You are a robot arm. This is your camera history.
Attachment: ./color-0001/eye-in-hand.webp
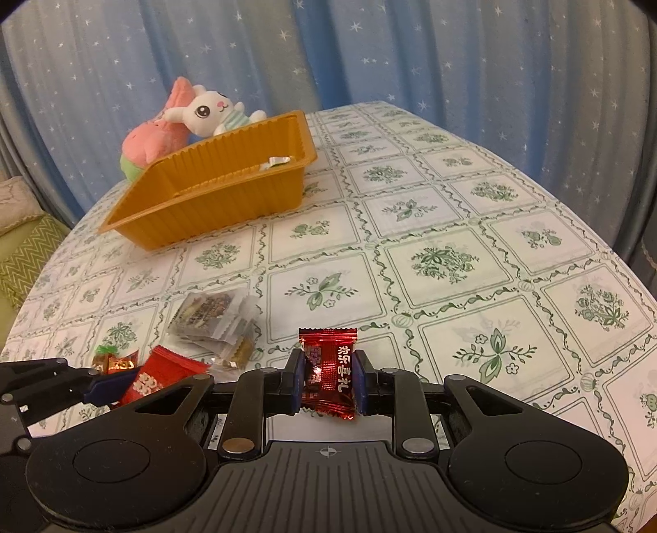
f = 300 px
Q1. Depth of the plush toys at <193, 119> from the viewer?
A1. 48.1 centimeters

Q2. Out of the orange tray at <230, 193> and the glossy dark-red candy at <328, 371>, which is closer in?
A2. the glossy dark-red candy

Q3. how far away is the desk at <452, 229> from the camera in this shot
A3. 25.7 centimeters

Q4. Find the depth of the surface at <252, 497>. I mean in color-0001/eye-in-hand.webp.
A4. 4.2 centimeters

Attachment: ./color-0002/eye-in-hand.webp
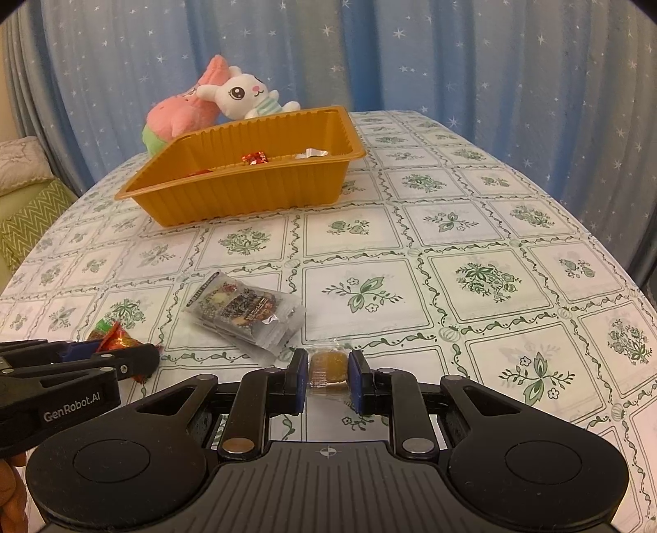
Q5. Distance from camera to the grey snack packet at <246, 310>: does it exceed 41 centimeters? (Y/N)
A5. N

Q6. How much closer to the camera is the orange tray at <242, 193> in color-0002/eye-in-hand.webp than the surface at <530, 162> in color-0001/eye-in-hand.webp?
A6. 43.4 centimeters

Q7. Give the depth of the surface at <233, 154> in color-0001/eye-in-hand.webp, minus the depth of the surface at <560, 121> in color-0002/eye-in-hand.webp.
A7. -11.8 centimeters

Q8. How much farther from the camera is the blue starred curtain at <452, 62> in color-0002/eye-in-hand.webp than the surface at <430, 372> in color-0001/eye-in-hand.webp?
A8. 44.4 centimeters

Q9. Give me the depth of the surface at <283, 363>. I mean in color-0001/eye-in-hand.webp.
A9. 19.5 centimeters

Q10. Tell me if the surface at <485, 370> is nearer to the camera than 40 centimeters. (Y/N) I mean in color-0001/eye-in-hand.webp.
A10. Y

